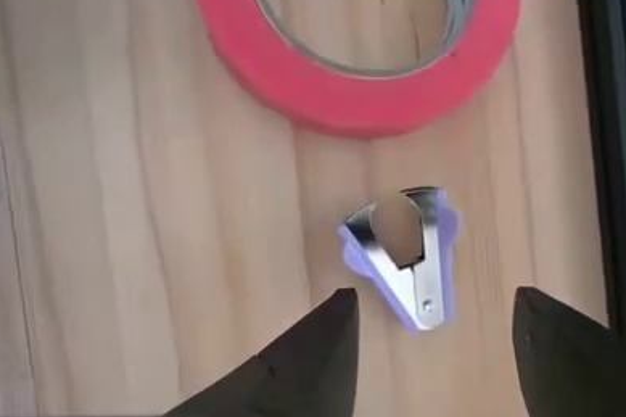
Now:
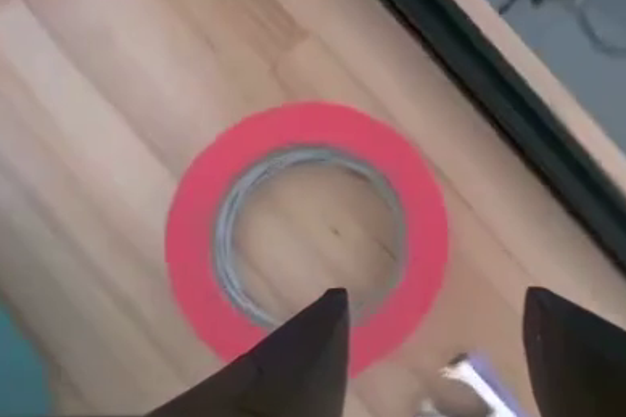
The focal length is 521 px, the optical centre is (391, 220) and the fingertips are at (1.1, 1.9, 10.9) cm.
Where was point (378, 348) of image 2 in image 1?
[350, 125]
